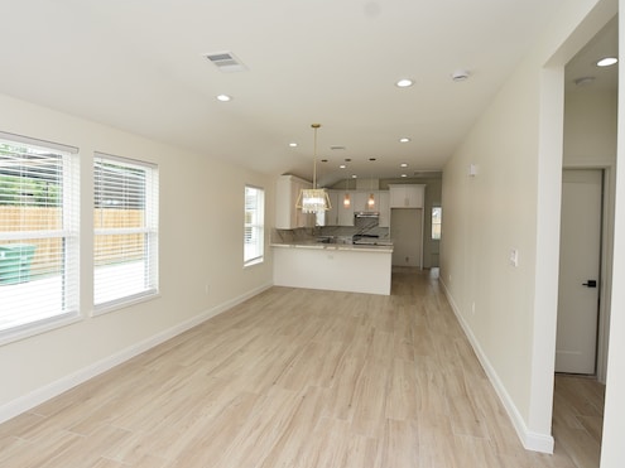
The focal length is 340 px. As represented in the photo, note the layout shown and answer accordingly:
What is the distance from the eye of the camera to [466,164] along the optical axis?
191 inches

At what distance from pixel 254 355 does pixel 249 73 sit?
286 centimetres

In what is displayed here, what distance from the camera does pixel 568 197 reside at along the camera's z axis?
3.45 m

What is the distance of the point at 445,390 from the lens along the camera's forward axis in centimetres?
310

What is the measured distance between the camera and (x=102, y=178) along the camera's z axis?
3165 mm

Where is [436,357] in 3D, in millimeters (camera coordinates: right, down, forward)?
(1339, 1349, 3827)

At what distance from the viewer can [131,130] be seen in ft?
10.9

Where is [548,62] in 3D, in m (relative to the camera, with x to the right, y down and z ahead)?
(1.41, -1.03, 2.07)

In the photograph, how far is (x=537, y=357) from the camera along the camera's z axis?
2273 mm

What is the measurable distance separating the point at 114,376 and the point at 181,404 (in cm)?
89

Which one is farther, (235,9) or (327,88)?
(327,88)

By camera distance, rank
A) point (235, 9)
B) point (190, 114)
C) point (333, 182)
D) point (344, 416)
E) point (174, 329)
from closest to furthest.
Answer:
point (235, 9) < point (344, 416) < point (190, 114) < point (174, 329) < point (333, 182)

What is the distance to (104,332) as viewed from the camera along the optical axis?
126 inches

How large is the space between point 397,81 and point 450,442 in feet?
9.10

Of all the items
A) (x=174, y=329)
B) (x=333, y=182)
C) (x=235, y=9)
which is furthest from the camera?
(x=333, y=182)

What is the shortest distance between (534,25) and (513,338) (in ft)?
7.04

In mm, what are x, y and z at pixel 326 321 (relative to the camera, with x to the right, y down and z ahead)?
(184, 1283, 5053)

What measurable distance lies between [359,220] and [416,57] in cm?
812

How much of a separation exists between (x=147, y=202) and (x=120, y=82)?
149 centimetres

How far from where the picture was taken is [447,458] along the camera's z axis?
2.23m

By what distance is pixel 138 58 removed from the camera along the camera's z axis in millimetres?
2423

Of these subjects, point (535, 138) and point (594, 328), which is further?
point (594, 328)

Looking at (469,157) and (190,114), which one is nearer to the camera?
(190,114)
